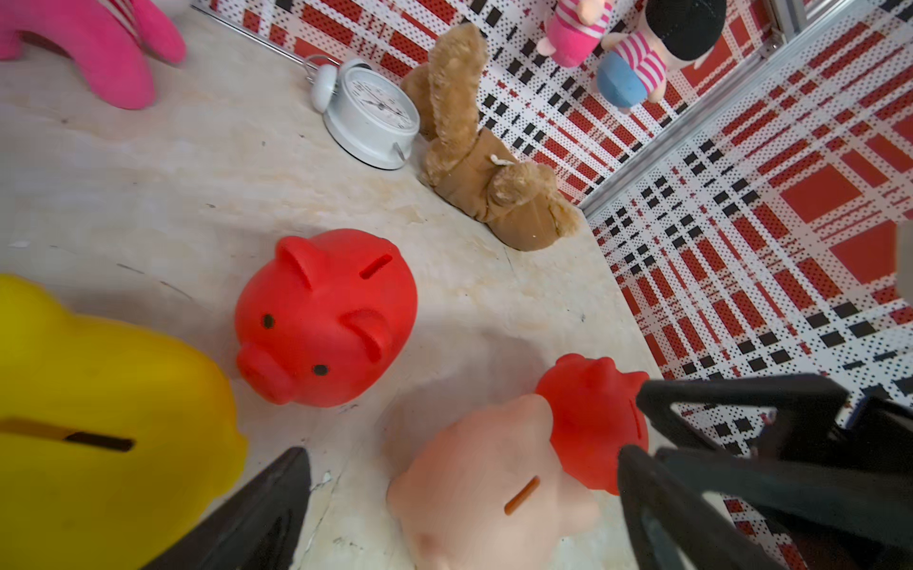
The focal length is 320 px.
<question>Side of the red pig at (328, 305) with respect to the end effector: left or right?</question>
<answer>left</answer>
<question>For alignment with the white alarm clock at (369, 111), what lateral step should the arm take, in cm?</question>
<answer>10.5 centimetres left</answer>
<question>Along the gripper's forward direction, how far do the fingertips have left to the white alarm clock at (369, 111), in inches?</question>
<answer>13.8 inches</answer>
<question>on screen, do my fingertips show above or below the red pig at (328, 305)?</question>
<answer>below</answer>
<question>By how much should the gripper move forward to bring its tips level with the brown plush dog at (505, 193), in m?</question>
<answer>0.328 metres</answer>
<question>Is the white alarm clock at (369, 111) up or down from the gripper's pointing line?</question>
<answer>up</answer>
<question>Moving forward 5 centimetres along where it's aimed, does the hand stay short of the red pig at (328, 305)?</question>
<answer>yes</answer>
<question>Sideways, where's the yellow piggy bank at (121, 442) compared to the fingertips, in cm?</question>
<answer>12.4 centimetres left</answer>
